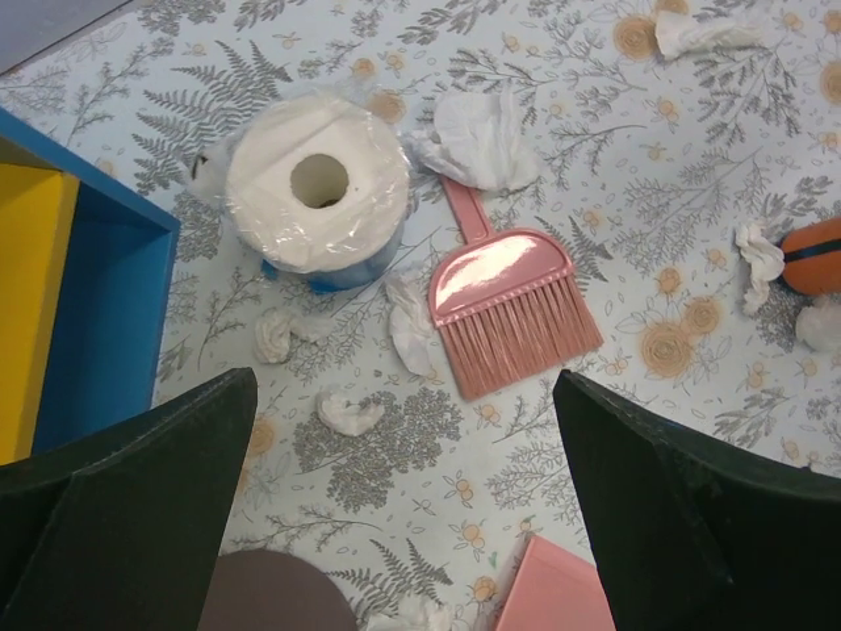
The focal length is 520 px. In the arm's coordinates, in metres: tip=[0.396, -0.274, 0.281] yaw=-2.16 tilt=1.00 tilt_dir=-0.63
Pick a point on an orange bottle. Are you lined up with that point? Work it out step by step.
Orange bottle: pixel (812, 246)
Going straight down, the gripper lands at: (389, 383)
Error right in the image ≈ 0.313 m
Error up in the image ≈ 0.102 m
Image right, in the arm's axes = (cos(yaw), sin(yaw)) = (cos(-2.16), sin(-2.16)) = (-0.556, -0.831)
Image up, in the arm's axes = (-sin(yaw), cos(yaw)) = (0.831, -0.556)
Move = error right · image right + error up · image up = 0.313 · (-0.556, -0.831) + 0.102 · (0.831, -0.556) = (-0.089, -0.317) m
New position = tip + move = (0.396, -0.274) + (-0.089, -0.317) = (0.307, -0.591) m
Length of the move = √((-0.089)² + (-0.317)²) = 0.329 m
Lined up (within 0.02 m)? 0.329 ≥ 0.02, so no
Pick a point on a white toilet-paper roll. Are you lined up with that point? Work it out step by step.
White toilet-paper roll: pixel (317, 189)
Going straight down, the gripper lands at: (389, 383)
Error right in the image ≈ -0.047 m
Error up in the image ≈ 0.119 m
Image right, in the arm's axes = (cos(yaw), sin(yaw)) = (cos(-2.16), sin(-2.16)) = (-0.556, -0.831)
Image up, in the arm's axes = (-sin(yaw), cos(yaw)) = (0.831, -0.556)
Move = error right · image right + error up · image up = -0.047 · (-0.556, -0.831) + 0.119 · (0.831, -0.556) = (0.125, -0.027) m
New position = tip + move = (0.396, -0.274) + (0.125, -0.027) = (0.521, -0.301) m
Length of the move = √(0.125² + (-0.027)²) = 0.128 m
Lined up (within 0.02 m)? 0.128 ≥ 0.02, so no
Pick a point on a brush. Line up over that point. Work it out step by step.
Brush: pixel (509, 312)
Going straight down, the gripper lands at: (389, 383)
Error right in the image ≈ 0.094 m
Error up in the image ≈ 0.057 m
Image right, in the arm's axes = (cos(yaw), sin(yaw)) = (cos(-2.16), sin(-2.16)) = (-0.556, -0.831)
Image up, in the arm's axes = (-sin(yaw), cos(yaw)) = (0.831, -0.556)
Move = error right · image right + error up · image up = 0.094 · (-0.556, -0.831) + 0.057 · (0.831, -0.556) = (-0.005, -0.110) m
New position = tip + move = (0.396, -0.274) + (-0.005, -0.110) = (0.391, -0.384) m
Length of the move = √((-0.005)² + (-0.110)²) = 0.110 m
Lined up before the move (within 0.02 m)? 0.110 ≥ 0.02, so no
